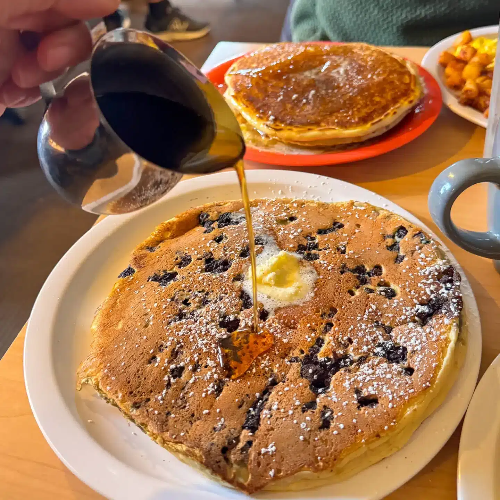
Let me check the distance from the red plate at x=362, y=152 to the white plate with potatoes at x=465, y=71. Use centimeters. ~14.4 centimeters.
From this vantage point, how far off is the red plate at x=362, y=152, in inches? ~23.7 inches.
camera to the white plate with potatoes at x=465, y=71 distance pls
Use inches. ~25.6 inches.
